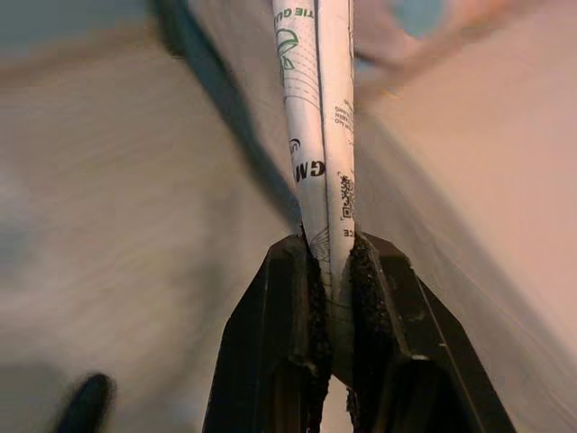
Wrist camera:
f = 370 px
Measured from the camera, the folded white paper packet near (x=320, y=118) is 0.09 meters away.
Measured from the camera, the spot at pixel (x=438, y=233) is 0.37 meters away.
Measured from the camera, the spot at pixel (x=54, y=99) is 0.85 meters away.
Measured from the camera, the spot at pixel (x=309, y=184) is 0.08 meters away.
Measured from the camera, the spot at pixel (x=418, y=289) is 0.07 meters away.
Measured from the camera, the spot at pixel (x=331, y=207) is 0.08 meters away.
